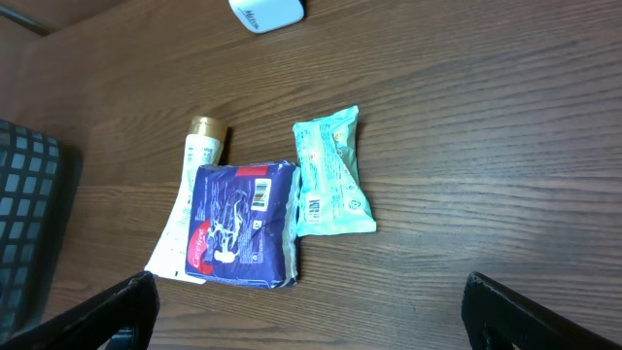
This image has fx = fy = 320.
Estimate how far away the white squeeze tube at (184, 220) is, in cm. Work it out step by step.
Actual span ≈ 20.9 cm
Edge pixels: (174, 279), (204, 117)
Apparent span = sqrt((204 - 174)^2 + (279 - 117)^2) = 165 px
Distance from the camera = focal length * actual span / apparent span = 320 * 20.9 / 165 = 40.5 cm
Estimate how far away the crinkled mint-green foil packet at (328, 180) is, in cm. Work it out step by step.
Actual span ≈ 12.2 cm
Edge pixels: (319, 118), (337, 233)
Apparent span = sqrt((337 - 319)^2 + (233 - 118)^2) = 116 px
Distance from the camera = focal length * actual span / apparent span = 320 * 12.2 / 116 = 33.7 cm
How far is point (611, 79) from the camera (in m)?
0.26
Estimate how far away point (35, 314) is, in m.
0.54
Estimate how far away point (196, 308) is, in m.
0.40
